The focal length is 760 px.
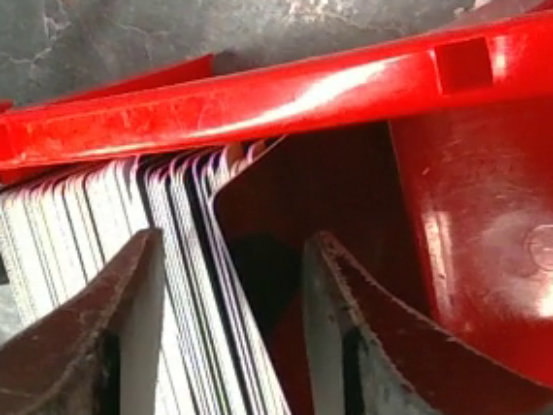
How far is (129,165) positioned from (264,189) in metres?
0.028

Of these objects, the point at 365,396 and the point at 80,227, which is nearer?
the point at 365,396

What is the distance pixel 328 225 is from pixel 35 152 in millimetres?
63

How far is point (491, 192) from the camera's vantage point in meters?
0.178

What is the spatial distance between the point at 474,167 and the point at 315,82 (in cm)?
8.7

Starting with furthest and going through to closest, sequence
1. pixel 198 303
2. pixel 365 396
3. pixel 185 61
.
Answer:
pixel 185 61 → pixel 198 303 → pixel 365 396

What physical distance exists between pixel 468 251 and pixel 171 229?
0.244 feet

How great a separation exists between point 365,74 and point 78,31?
5.92 inches

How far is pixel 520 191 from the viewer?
0.573 feet

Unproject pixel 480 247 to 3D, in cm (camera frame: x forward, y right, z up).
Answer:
(18.3, 4.8, -0.9)

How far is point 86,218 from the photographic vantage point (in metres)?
0.165

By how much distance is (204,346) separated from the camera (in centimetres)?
16.4

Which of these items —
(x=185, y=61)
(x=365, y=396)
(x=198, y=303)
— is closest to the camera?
(x=365, y=396)

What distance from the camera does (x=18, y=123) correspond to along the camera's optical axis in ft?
0.448

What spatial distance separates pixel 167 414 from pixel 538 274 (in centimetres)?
9.1

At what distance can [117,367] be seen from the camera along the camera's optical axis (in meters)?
0.084

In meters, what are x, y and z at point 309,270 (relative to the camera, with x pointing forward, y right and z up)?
(0.121, 0.005, -0.010)

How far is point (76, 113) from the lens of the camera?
0.129 m

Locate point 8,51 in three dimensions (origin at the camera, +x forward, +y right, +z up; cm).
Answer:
(23.8, -8.6, 5.0)

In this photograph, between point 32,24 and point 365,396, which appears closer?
point 365,396

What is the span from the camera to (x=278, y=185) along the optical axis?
0.153 metres

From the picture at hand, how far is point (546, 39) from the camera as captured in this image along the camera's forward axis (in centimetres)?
8.4

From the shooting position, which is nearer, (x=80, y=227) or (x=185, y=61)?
(x=80, y=227)
